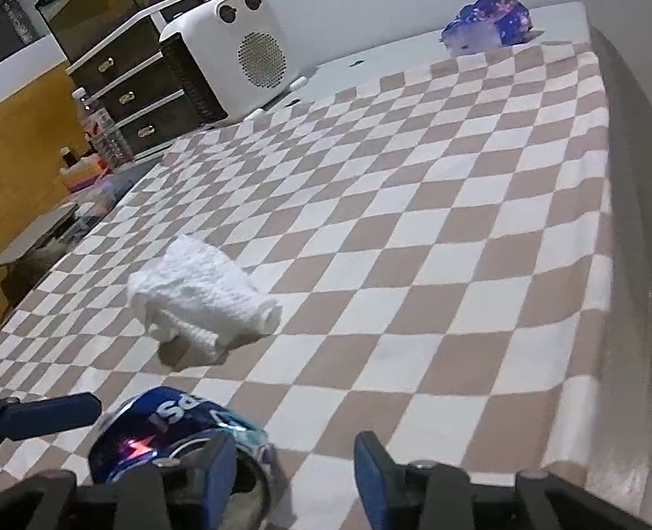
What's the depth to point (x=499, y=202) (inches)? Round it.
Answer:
Depth: 13 inches.
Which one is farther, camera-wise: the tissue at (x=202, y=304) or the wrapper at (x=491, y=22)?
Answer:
That's the wrapper.
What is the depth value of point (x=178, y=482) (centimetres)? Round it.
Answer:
Around 9 centimetres.
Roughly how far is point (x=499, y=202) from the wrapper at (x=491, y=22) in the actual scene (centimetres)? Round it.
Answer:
About 39 centimetres apart.
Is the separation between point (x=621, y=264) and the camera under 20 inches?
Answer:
Yes.
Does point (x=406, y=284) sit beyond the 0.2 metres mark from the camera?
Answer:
Yes.
